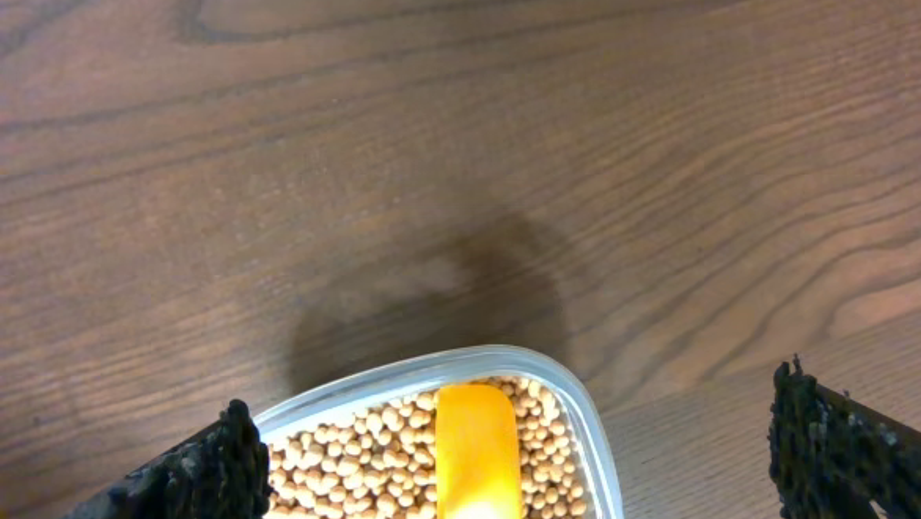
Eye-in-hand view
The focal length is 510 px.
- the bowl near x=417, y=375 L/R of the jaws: left
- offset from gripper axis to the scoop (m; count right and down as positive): -0.007, 0.081
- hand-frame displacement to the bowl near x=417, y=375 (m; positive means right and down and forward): -0.032, 0.056, 0.091
